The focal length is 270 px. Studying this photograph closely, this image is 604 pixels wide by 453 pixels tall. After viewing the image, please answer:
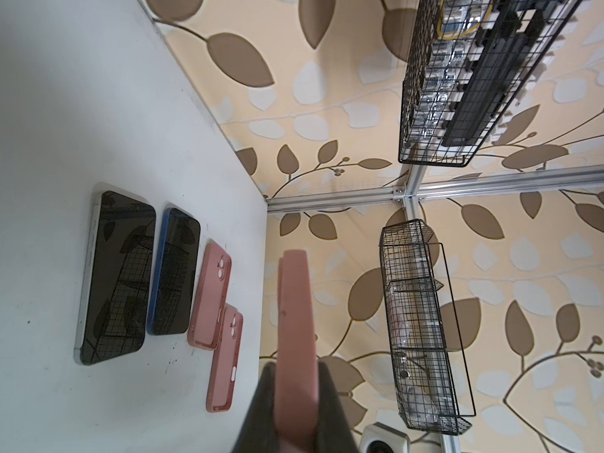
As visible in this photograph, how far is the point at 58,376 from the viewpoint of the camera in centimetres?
20.6

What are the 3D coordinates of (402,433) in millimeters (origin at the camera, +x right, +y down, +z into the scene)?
(80, 154, 216)

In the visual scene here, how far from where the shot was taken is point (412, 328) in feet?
2.06

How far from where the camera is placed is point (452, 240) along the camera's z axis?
2.339 ft

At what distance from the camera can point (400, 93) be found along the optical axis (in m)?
0.49

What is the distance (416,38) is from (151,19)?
35.0cm

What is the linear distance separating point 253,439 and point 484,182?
0.85 metres

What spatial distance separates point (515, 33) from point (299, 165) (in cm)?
48.3

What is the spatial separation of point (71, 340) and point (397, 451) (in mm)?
273

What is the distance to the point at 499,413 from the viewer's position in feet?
1.87

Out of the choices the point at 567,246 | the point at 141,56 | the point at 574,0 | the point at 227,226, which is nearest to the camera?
the point at 574,0

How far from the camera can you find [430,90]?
0.28 metres

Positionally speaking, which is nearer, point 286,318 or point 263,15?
point 286,318

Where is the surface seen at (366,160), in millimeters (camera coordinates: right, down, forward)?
(157, -152, 664)

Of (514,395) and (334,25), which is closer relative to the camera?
(334,25)

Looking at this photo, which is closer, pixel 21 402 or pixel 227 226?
pixel 21 402

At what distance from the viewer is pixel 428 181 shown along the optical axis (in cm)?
74.1

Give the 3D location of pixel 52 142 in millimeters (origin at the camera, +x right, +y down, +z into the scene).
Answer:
(-204, -64, 214)

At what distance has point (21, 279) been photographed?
0.19 metres

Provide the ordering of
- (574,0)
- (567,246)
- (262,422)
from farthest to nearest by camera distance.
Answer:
(567,246) > (574,0) > (262,422)

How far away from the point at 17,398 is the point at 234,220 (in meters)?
0.39

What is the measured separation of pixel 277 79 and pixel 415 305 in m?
0.55

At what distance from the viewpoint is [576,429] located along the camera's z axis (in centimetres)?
54.1
